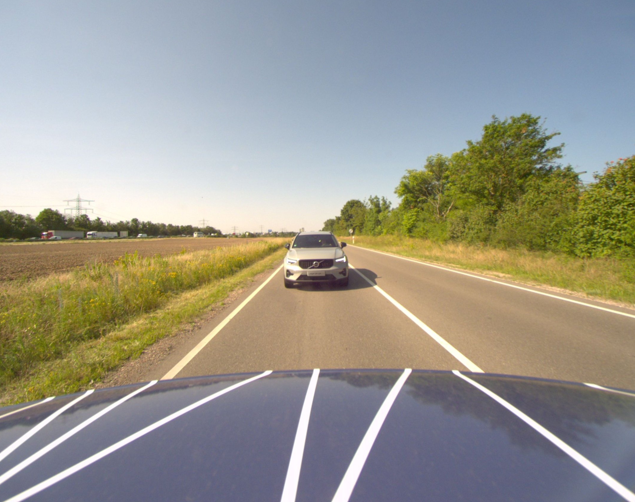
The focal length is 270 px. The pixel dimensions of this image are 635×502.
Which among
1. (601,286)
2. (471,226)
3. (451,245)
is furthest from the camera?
(451,245)

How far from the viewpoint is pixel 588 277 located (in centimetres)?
822

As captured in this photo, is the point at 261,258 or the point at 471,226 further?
the point at 261,258

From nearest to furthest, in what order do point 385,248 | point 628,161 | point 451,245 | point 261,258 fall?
point 628,161, point 451,245, point 261,258, point 385,248

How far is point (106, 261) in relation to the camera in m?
15.8

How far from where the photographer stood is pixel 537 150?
14.4 meters

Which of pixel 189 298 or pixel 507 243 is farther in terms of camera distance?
pixel 507 243

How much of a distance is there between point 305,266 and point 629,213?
32.7 ft

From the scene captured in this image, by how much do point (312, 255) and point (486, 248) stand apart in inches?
445

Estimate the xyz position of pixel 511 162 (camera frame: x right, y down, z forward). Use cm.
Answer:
(1067, -488, 1462)

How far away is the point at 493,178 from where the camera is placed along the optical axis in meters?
16.3

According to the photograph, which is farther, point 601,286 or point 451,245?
point 451,245

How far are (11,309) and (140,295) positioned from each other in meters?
2.12

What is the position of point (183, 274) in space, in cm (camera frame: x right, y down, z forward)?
(-449, 77, 918)

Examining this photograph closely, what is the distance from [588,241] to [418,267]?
225 inches

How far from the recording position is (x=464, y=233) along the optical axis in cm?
1691

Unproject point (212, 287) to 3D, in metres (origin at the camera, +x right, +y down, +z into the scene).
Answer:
(-3.43, 1.15, 8.91)

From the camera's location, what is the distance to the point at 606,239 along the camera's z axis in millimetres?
8559

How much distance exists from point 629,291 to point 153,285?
40.2 ft

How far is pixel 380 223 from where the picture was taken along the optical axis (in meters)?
39.2

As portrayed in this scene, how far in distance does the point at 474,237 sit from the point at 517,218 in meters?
2.46

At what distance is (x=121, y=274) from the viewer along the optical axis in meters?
8.39

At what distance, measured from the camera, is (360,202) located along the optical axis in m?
60.8
